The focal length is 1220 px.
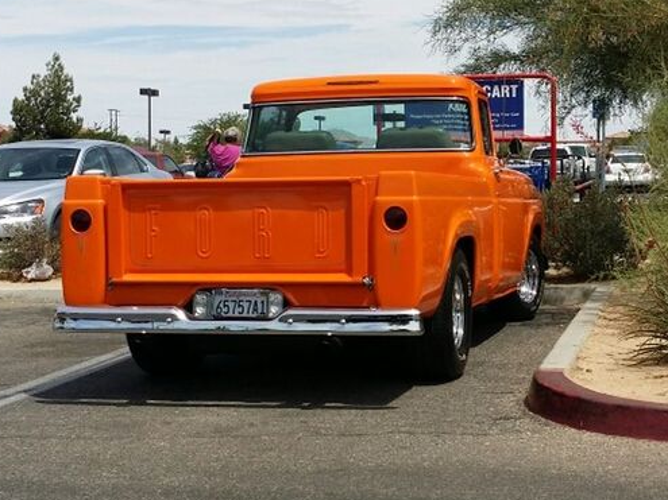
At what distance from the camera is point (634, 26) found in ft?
36.0

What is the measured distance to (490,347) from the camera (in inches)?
347

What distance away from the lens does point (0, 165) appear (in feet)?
52.3

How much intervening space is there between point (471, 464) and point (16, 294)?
25.6 feet

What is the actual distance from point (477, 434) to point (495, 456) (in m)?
0.45

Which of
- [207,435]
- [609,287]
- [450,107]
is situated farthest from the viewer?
[609,287]

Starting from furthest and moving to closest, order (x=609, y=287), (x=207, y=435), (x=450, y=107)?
(x=609, y=287), (x=450, y=107), (x=207, y=435)

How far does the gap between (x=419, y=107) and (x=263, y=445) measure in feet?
11.8

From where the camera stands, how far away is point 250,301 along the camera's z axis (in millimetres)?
6680

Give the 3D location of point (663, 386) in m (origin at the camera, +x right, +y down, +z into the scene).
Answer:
(1.72, 0.71, 6.29)

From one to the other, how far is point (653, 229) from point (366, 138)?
87.4 inches

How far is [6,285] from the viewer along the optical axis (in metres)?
12.9

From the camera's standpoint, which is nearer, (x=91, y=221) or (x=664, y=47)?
(x=91, y=221)

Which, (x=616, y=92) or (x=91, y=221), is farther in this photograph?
(x=616, y=92)

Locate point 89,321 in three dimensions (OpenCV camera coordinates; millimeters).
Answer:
(-1334, 391, 6815)

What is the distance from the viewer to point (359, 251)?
6487 mm

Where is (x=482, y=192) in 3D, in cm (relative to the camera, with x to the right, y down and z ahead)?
(97, -38, 794)

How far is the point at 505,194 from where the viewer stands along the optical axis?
876cm

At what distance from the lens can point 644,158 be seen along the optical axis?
11010mm

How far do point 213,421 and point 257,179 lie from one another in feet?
4.29

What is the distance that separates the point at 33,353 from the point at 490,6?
1164 centimetres

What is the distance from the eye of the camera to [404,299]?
6373 millimetres

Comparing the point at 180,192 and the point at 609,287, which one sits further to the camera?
the point at 609,287
